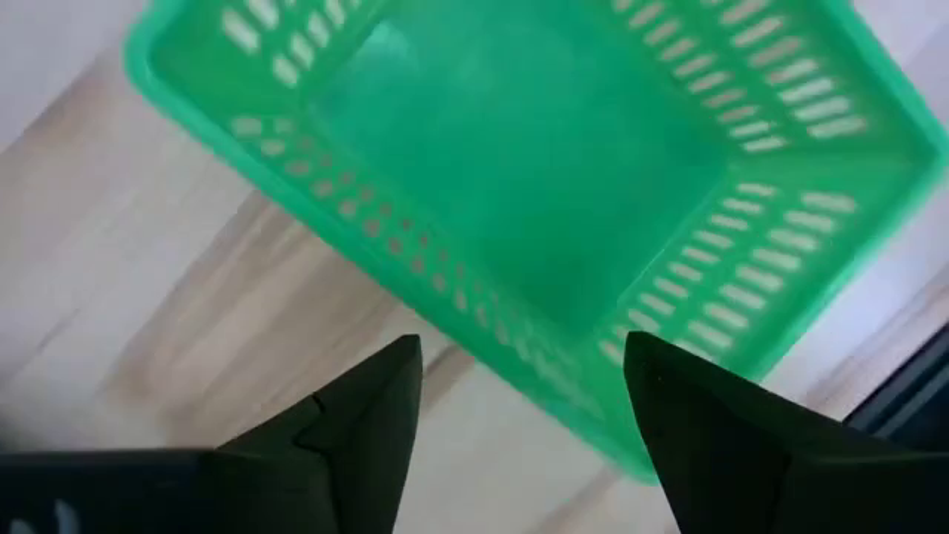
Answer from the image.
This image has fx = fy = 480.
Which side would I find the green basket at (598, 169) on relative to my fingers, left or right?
Right.
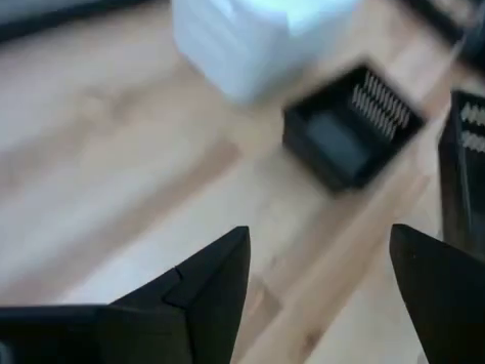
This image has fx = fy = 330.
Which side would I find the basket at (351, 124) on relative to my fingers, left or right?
Right.
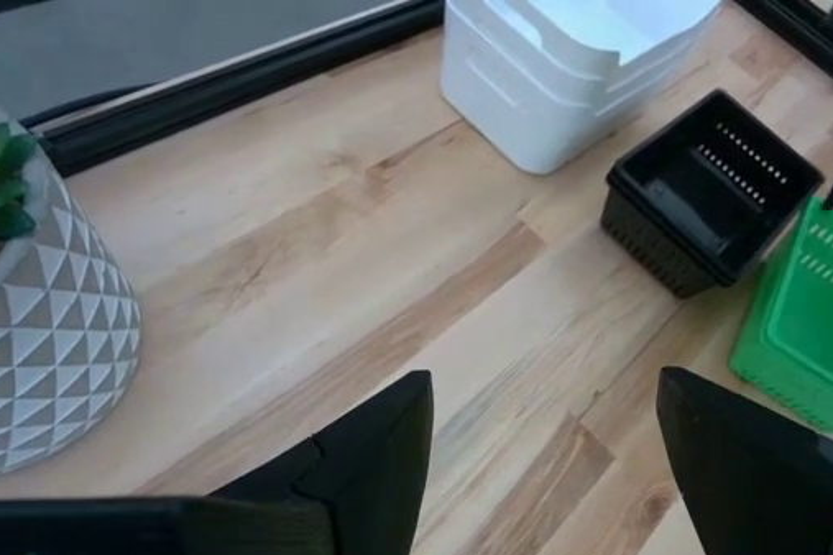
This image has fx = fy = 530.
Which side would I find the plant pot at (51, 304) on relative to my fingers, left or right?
Left.
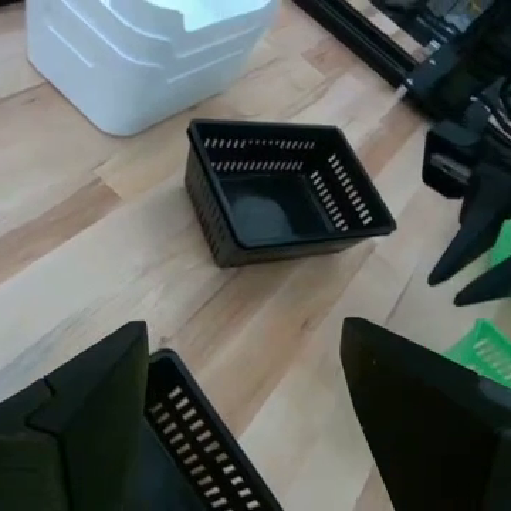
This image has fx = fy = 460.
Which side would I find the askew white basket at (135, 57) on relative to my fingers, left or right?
Left.
